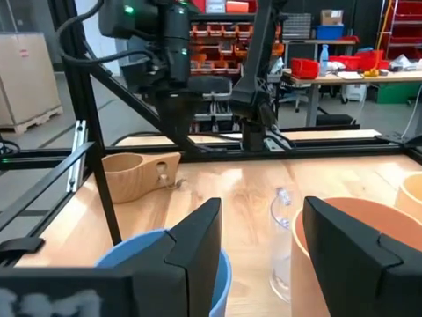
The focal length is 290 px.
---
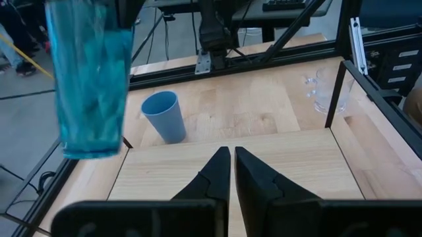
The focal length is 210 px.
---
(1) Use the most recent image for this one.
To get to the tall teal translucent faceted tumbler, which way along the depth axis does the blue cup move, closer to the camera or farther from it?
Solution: closer
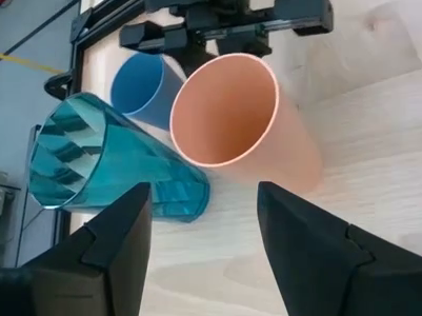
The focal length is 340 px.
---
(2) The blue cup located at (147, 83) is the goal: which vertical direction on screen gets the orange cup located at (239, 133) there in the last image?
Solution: up
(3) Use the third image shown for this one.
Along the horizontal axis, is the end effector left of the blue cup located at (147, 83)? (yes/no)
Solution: No
